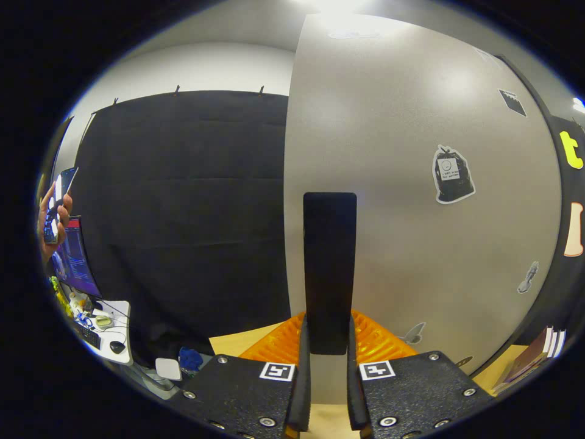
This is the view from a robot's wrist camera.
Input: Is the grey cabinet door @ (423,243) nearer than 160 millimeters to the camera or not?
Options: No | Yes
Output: Yes
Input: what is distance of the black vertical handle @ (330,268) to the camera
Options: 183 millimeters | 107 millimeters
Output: 107 millimeters
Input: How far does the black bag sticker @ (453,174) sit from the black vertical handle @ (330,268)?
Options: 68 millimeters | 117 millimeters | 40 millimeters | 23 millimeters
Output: 117 millimeters
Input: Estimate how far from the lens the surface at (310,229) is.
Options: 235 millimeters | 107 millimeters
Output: 107 millimeters
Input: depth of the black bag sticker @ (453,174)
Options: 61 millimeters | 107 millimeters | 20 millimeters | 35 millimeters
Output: 107 millimeters
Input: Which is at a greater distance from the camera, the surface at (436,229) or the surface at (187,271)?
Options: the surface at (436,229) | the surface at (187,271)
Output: the surface at (187,271)
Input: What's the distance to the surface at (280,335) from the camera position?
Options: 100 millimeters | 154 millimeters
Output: 100 millimeters
